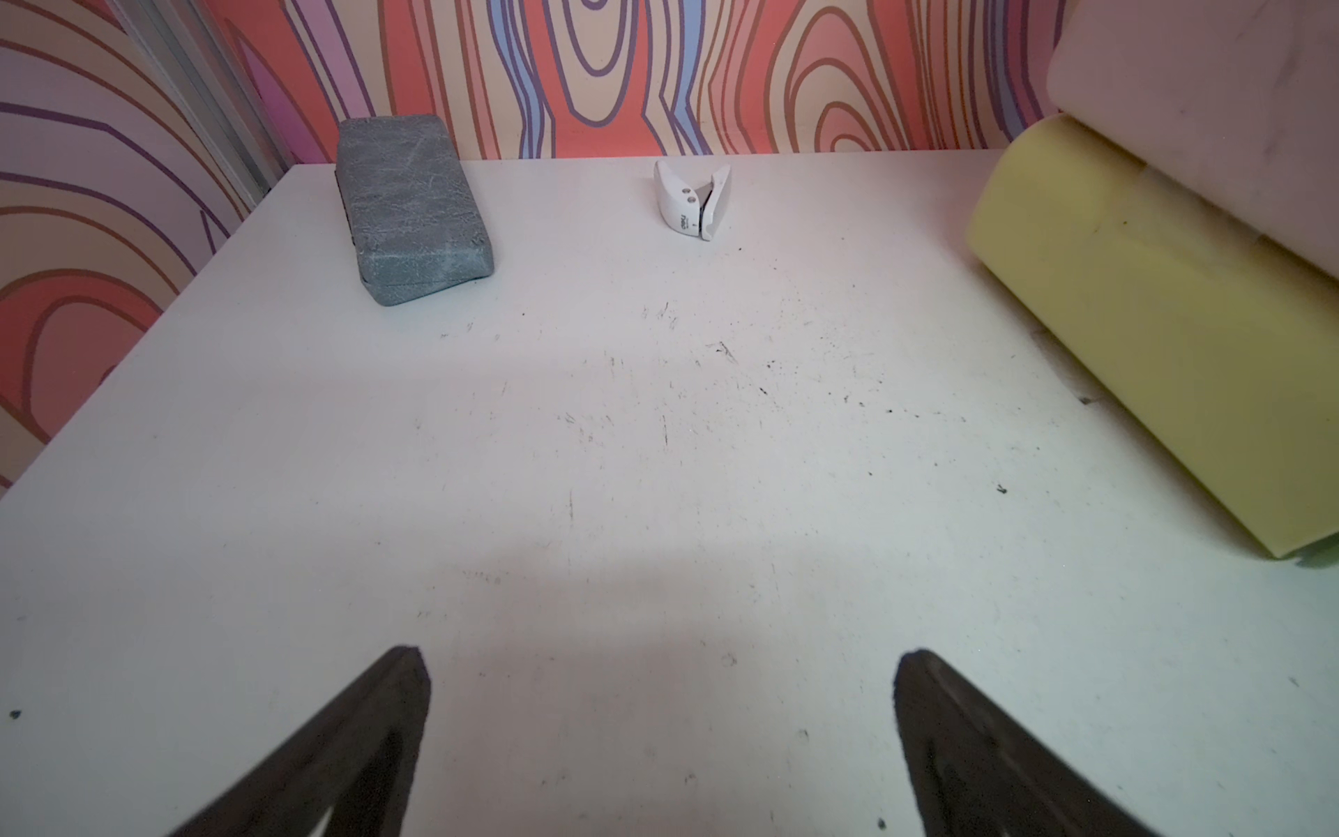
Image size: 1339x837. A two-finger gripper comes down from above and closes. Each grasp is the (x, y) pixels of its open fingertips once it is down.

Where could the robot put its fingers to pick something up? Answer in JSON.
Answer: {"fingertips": [[641, 211], [743, 214]]}

